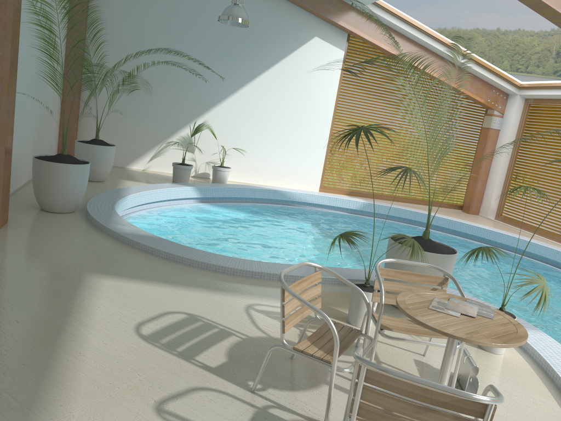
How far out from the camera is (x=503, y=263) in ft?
28.2

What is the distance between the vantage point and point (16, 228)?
5.15 metres

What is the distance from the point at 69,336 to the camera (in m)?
3.17

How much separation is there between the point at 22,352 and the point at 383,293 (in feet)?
7.43

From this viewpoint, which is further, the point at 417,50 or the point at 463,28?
the point at 463,28

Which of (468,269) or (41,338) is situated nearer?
(41,338)

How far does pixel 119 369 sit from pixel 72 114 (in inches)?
309

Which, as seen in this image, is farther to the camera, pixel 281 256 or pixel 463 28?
pixel 463 28

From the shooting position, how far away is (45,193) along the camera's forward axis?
584 cm

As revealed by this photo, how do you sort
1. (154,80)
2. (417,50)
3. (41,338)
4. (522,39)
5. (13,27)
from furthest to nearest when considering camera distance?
(522,39), (417,50), (154,80), (13,27), (41,338)

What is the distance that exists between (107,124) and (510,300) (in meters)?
8.10

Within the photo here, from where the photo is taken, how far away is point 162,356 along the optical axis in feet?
10.2

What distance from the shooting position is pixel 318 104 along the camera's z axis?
11.1 meters

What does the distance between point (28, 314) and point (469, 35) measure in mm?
17085

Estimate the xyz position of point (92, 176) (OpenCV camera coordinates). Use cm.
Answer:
(-319, -57, 825)

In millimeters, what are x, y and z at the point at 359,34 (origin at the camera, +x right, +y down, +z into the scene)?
(1717, -3835, 10612)

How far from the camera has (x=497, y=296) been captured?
6.57 m

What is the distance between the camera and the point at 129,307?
3746mm

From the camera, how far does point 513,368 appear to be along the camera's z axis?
12.6ft

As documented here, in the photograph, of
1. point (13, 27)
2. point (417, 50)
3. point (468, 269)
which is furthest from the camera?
point (417, 50)

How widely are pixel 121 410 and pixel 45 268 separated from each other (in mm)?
2146

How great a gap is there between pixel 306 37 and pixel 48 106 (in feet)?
18.0

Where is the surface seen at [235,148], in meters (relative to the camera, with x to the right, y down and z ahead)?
(-0.95, -1.31, 10.33)
